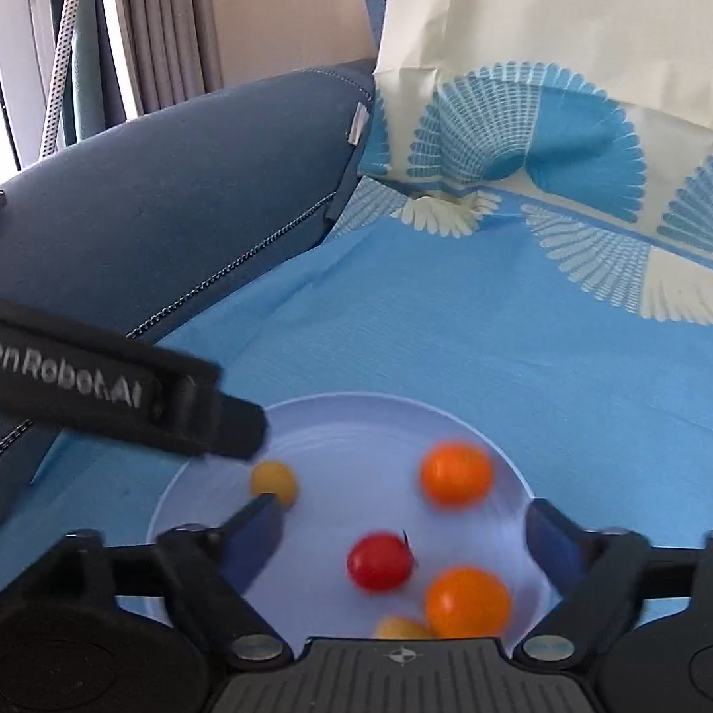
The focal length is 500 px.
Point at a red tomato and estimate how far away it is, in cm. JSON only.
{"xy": [379, 561], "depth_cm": 21.1}
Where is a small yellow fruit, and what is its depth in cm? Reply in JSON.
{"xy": [403, 627], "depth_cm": 19.2}
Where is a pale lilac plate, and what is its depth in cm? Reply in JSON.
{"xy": [343, 420], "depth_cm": 28.6}
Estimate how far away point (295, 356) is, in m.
0.35
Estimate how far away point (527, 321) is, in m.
0.37
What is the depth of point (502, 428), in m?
0.30
